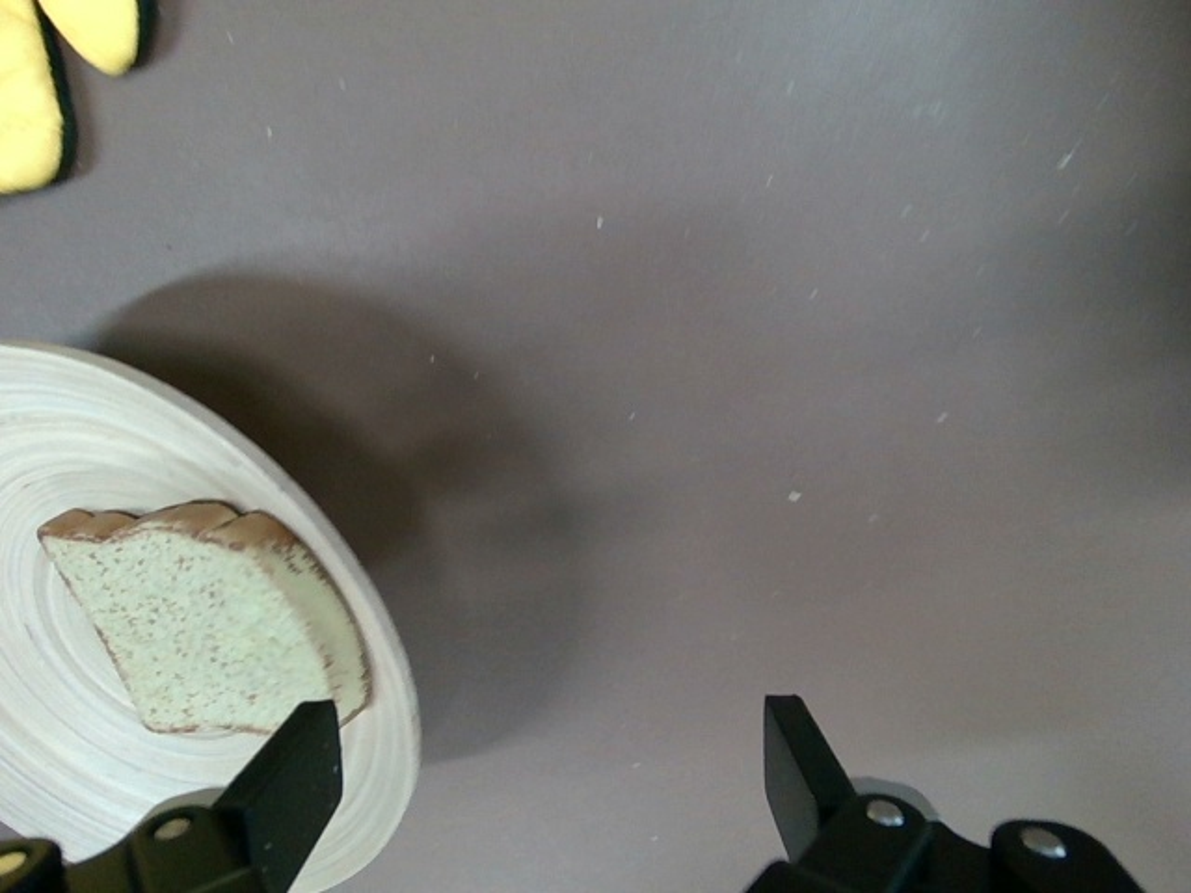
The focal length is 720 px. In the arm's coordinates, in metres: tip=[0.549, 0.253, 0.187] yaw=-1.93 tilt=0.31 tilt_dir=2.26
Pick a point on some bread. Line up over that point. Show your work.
Bread: at (226, 627)
Going straight down, the gripper lands at: (635, 427)
Error right in the image ≈ -0.160 m
Error up in the image ≈ -0.061 m
Image right, in the arm's axes = (cos(yaw), sin(yaw)) = (cos(-1.93), sin(-1.93)) = (-0.352, -0.936)
Image up, in the arm's axes = (-sin(yaw), cos(yaw)) = (0.936, -0.352)
Move = error right * image right + error up * image up = -0.160 * (-0.352, -0.936) + (-0.061) * (0.936, -0.352) = (-0.001, 0.171) m
Target = tip + move = (0.549, 0.253) + (-0.001, 0.171) = (0.548, 0.424) m
Length of the move = sqrt((-0.001)^2 + 0.171^2) = 0.171 m
Lined up already (within 0.02 m)? 0.171 >= 0.02, so no
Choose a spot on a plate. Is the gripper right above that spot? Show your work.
Plate: at (97, 436)
Going straight down, the gripper lands at: (635, 427)
Error right in the image ≈ -0.236 m
Error up in the image ≈ 0.004 m
Image right, in the arm's axes = (cos(yaw), sin(yaw)) = (cos(-1.93), sin(-1.93)) = (-0.352, -0.936)
Image up, in the arm's axes = (-sin(yaw), cos(yaw)) = (0.936, -0.352)
Move = error right * image right + error up * image up = -0.236 * (-0.352, -0.936) + 0.004 * (0.936, -0.352) = (0.087, 0.219) m
Target = tip + move = (0.549, 0.253) + (0.087, 0.219) = (0.636, 0.472) m
Length of the move = sqrt(0.087^2 + 0.219^2) = 0.236 m
Lined up (within 0.02 m)? 0.236 >= 0.02, so no
